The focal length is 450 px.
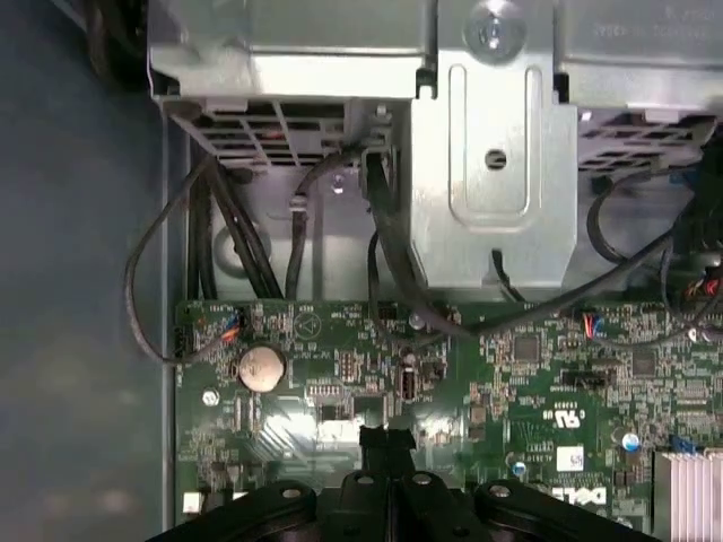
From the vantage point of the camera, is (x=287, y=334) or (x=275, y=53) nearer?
(x=275, y=53)

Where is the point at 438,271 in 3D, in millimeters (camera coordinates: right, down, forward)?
(22, -1, 127)

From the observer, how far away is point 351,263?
0.222 meters

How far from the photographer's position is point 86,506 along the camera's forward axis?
13.9 centimetres

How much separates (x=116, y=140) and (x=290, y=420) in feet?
0.450

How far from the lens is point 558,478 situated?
0.701ft

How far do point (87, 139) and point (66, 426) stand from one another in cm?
8.8

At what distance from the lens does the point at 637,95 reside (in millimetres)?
132

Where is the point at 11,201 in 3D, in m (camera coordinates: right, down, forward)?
(-0.086, -0.018, 0.109)

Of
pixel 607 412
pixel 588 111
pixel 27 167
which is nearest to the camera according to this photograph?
pixel 27 167

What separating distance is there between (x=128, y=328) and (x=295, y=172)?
0.104 meters

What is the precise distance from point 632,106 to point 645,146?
5.0 cm

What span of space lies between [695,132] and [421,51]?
101mm

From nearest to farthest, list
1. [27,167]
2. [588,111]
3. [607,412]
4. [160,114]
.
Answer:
[27,167], [588,111], [160,114], [607,412]

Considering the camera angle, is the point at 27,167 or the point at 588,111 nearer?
the point at 27,167

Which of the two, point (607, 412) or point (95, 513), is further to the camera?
point (607, 412)

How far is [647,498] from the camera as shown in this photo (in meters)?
0.216

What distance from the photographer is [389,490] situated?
11.3cm

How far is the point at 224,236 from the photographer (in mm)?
221

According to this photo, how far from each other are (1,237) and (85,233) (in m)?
0.034

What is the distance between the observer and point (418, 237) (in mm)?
127

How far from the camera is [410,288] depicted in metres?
0.140

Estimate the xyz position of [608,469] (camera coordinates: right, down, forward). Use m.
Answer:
(0.120, 0.094, 0.214)
